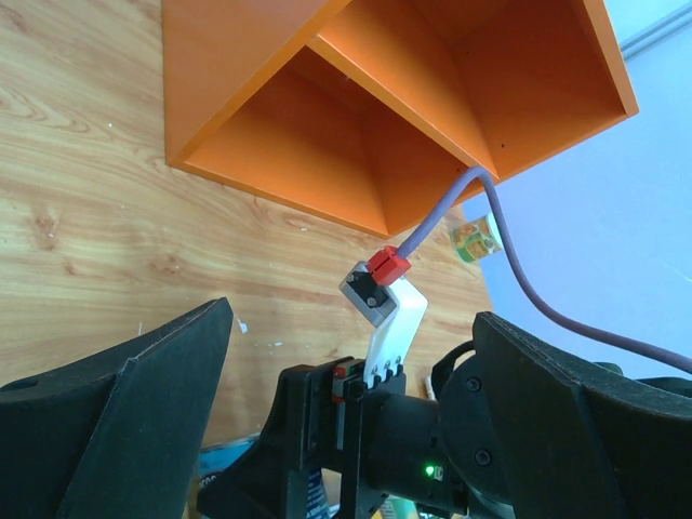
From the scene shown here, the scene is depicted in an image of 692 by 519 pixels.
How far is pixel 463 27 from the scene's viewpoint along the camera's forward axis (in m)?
0.575

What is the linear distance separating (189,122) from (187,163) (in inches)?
1.56

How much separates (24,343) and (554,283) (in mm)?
856

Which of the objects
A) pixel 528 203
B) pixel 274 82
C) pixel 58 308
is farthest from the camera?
pixel 528 203

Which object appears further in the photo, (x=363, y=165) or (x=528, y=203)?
(x=528, y=203)

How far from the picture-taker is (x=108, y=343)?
11.46 inches

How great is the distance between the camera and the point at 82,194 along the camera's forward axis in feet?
1.038

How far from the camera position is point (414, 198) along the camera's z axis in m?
0.608

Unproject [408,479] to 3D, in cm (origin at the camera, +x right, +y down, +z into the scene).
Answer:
(2.9, 11.4, 22.2)

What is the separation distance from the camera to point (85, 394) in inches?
2.82

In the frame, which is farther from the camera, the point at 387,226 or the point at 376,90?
the point at 387,226

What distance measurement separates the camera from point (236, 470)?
238 millimetres

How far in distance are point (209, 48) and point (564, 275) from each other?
0.763m

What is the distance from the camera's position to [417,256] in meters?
0.701

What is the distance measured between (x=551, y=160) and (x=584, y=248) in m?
0.208

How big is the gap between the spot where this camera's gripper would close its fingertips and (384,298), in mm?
102

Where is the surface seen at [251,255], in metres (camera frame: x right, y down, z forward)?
(-0.101, -0.008, 0.423)

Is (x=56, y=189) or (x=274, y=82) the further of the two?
(x=274, y=82)

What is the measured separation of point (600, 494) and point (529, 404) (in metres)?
0.030

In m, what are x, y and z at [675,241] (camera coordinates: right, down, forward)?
(0.573, -0.039, 0.741)

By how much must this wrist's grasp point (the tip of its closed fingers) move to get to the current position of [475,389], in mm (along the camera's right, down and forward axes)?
(54, 36, 32)

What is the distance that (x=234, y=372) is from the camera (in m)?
0.357

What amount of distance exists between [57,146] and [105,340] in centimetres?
15.2

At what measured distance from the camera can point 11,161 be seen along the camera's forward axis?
287 mm

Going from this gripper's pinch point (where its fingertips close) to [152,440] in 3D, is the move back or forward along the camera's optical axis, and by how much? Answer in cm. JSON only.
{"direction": "back", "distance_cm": 5.5}

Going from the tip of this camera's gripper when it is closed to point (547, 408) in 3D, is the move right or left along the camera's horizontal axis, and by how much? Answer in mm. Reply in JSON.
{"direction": "right", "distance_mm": 43}

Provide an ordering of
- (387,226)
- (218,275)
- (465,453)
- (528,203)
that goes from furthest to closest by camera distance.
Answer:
(528,203) → (387,226) → (218,275) → (465,453)
